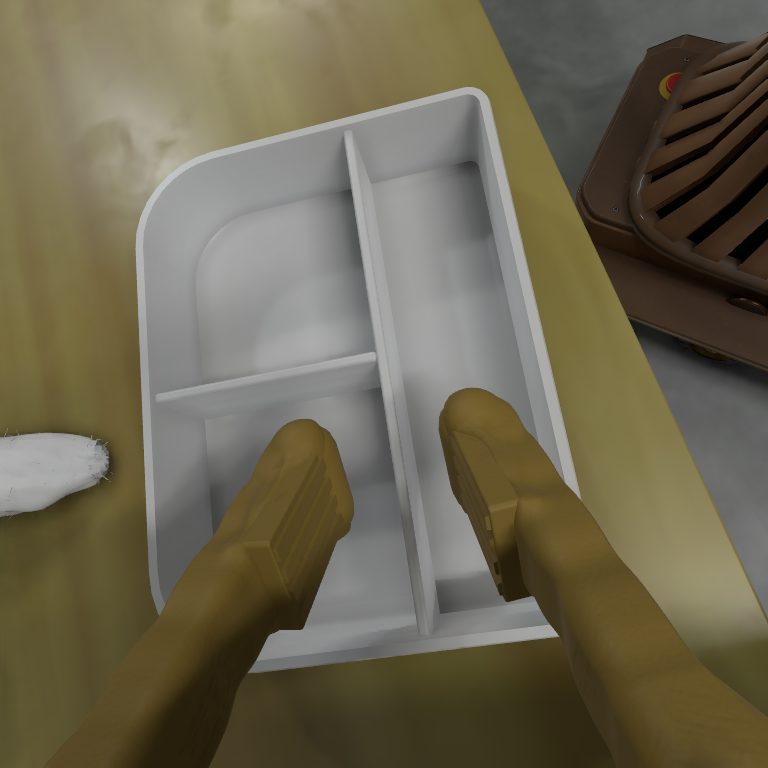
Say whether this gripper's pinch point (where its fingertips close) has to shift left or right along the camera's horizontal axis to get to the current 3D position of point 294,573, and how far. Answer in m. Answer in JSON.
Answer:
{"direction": "left", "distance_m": 0.020}

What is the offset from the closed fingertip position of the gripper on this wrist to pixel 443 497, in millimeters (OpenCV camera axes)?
(16, 17, 41)

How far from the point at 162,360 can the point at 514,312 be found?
0.358ft

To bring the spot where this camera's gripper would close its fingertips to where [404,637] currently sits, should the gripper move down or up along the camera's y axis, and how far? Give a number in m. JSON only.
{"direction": "down", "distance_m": 0.045}

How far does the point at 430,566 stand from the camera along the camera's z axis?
0.165 m

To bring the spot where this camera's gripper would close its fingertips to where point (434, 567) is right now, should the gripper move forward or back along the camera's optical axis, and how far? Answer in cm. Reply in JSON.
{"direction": "forward", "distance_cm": 3.6}

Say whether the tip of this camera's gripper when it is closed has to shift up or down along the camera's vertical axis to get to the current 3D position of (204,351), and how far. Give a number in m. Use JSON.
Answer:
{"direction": "up", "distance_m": 0.029}

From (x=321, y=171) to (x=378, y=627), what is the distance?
146mm

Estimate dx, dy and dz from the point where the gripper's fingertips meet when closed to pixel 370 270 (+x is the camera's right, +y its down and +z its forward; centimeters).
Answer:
(-0.7, -5.1, 2.7)

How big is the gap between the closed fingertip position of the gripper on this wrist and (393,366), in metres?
0.039

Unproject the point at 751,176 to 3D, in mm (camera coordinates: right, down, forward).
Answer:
(390, -220, 597)

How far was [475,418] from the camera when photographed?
4.60 inches

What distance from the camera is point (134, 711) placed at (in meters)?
0.074

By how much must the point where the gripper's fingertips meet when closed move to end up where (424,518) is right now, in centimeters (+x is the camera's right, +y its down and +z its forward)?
(1.0, 2.3, 3.8)

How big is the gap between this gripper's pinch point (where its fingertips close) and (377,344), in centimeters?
3.7

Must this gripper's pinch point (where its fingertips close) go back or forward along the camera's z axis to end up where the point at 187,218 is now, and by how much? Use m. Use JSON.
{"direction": "forward", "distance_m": 0.059}

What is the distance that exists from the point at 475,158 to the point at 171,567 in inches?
6.40

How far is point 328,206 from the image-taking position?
205 millimetres

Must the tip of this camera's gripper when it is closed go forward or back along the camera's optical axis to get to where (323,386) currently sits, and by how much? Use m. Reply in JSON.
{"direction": "forward", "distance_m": 0.039}

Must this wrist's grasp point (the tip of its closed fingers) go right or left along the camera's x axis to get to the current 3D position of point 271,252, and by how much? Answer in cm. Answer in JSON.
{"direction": "left", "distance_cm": 4.4}
